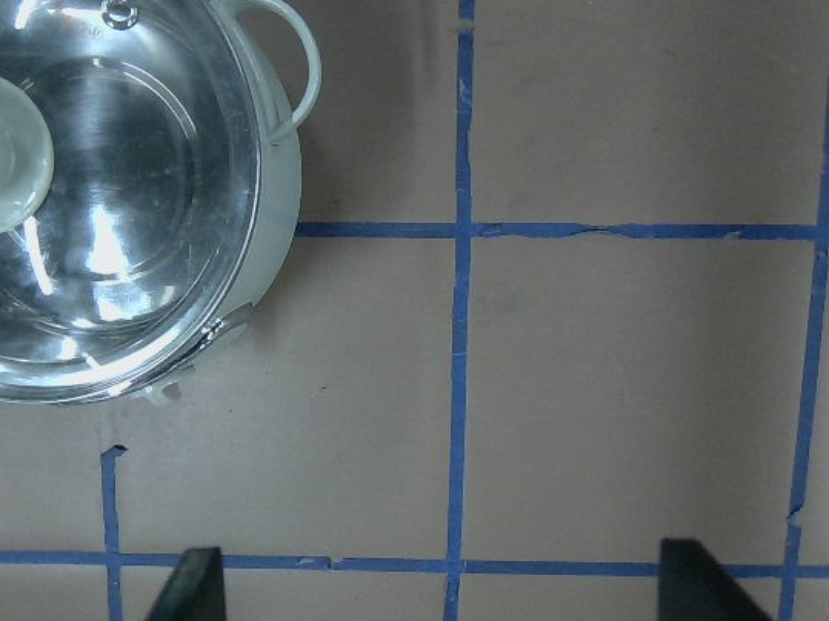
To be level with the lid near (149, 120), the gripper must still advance 24.7 cm.
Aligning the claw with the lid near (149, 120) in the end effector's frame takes 14.0 cm to the left and 13.0 cm up.
